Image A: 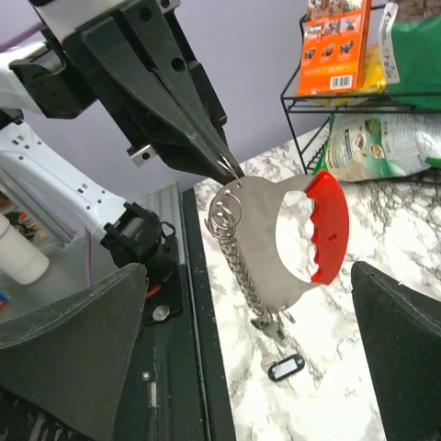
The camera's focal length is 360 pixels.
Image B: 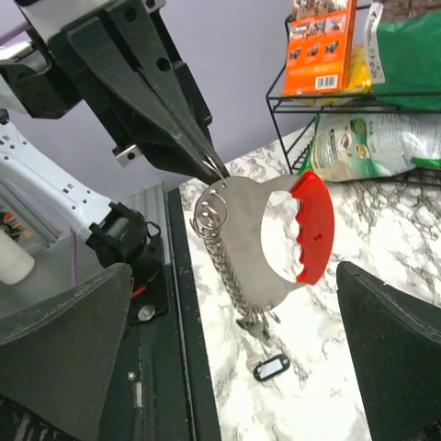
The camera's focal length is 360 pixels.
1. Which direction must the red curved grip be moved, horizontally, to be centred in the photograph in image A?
left
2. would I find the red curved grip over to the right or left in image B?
right
